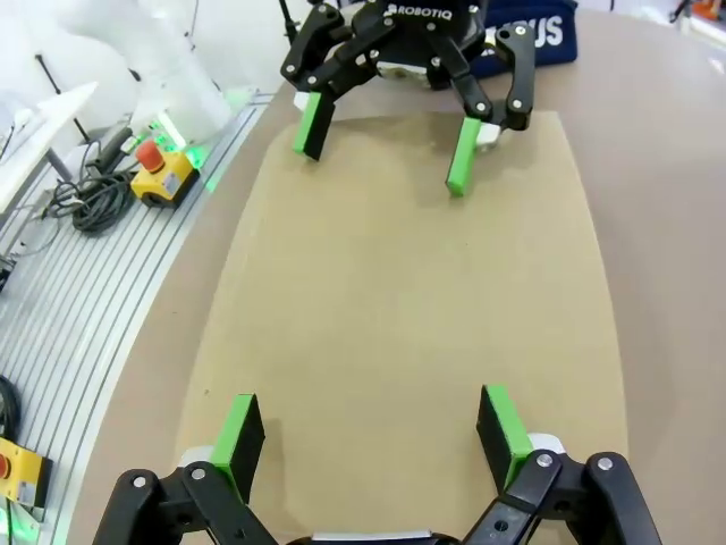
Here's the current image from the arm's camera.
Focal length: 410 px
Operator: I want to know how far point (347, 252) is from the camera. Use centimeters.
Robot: 18.4
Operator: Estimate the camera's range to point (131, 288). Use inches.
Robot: 20.4
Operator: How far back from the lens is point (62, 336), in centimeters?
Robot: 50.1
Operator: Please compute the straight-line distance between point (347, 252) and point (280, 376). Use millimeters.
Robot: 63
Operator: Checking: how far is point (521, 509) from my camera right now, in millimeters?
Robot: 76
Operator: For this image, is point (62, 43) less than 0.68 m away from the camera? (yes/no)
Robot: No.
